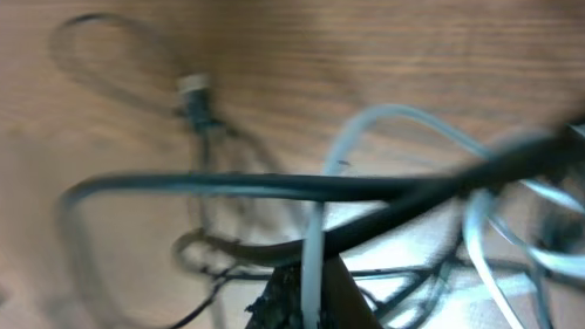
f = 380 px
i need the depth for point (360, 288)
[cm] About 30.1 cm
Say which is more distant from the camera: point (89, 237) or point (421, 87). Point (89, 237)
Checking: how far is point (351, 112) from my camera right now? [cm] About 28.0 cm
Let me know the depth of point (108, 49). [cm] About 36.7 cm
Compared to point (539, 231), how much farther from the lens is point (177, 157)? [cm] About 11.1 cm
